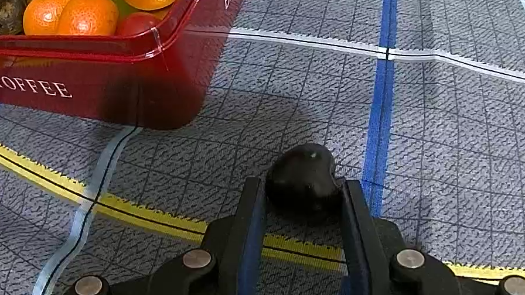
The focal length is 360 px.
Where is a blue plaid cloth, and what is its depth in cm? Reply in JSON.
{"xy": [480, 82], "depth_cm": 16.8}
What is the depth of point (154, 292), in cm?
6.3
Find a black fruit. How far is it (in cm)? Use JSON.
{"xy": [304, 179], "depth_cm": 11.2}
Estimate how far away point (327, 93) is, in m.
0.161
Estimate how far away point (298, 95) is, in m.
0.160
